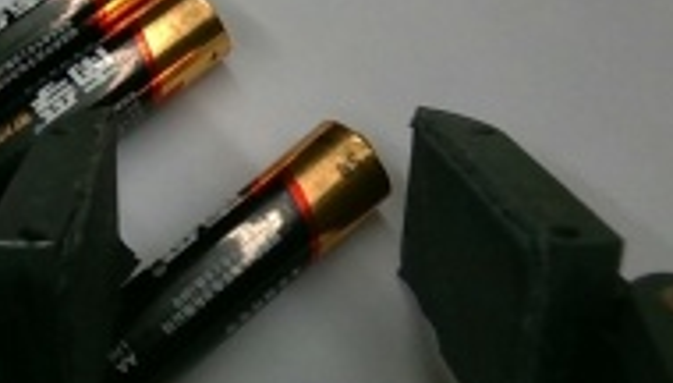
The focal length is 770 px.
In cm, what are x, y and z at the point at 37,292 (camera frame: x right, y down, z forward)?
(-2.6, 0.9, 6.5)

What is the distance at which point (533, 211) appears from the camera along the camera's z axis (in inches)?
2.97

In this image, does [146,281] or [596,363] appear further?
[146,281]

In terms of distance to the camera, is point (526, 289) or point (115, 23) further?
point (115, 23)

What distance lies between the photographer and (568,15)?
0.130 metres

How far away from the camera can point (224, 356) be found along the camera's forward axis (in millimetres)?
108

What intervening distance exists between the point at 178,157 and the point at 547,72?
5.9 cm

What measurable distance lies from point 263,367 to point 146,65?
4.8 cm

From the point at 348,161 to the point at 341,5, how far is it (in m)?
0.036

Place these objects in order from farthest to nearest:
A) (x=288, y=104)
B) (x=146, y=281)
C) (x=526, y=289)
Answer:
(x=288, y=104), (x=146, y=281), (x=526, y=289)

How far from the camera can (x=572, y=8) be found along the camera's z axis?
131mm

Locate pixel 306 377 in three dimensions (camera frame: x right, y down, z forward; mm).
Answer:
(-5, 25, 108)

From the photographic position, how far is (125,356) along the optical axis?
3.97 inches

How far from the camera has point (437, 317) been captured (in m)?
0.101

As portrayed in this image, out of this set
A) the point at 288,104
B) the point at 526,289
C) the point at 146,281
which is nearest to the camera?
the point at 526,289

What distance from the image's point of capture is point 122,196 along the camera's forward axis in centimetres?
11.5

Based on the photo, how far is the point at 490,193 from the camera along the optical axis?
7.9 cm

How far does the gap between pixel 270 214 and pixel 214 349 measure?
0.067 ft

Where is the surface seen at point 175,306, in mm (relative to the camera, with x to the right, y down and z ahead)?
(-22, 15, 103)

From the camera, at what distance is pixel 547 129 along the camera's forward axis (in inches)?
4.82

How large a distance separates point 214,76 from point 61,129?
0.041 metres

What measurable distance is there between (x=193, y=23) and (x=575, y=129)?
6.0cm
